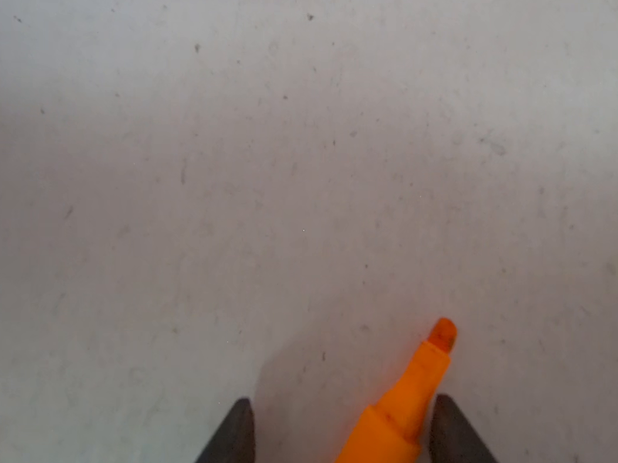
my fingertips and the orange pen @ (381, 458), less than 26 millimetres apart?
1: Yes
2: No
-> 1
